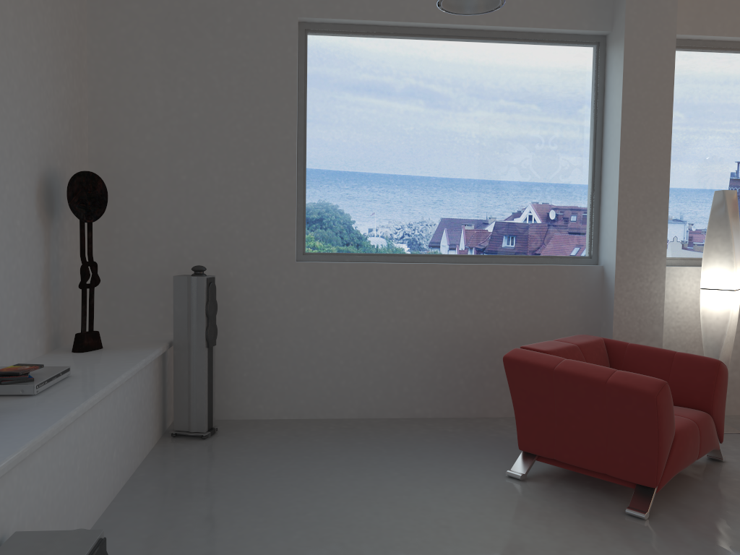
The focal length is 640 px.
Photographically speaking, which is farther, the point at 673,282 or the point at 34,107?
the point at 673,282

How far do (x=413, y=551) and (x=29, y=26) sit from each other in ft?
11.5

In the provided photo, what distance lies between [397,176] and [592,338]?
1876 millimetres

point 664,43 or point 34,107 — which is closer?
point 34,107

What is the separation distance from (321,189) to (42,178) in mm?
1926

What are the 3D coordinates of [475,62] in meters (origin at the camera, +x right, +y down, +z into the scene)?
(0.82, -1.67, 4.97)

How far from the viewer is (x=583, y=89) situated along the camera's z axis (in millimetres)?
5058

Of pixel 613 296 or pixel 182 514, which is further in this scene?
pixel 613 296

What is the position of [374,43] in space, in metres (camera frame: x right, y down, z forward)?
(0.04, -1.79, 4.90)

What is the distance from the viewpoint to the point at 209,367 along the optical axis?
14.5 ft

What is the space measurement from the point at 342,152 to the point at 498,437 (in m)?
2.41

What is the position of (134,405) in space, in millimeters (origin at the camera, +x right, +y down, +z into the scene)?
(-1376, 748, 3736)

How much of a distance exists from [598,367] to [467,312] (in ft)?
5.02

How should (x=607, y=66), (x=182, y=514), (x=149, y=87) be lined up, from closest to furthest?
(x=182, y=514)
(x=149, y=87)
(x=607, y=66)

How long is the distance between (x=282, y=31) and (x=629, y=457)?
366 centimetres

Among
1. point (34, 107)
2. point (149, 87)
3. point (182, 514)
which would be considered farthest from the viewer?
point (149, 87)

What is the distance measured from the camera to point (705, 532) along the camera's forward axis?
10.1 ft

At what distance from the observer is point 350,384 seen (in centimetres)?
492

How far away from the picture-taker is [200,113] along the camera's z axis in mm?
4693

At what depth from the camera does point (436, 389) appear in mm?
4976

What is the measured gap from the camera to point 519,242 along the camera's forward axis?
16.7 feet

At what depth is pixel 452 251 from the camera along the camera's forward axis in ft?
16.6

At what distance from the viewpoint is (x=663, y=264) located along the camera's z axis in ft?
16.0
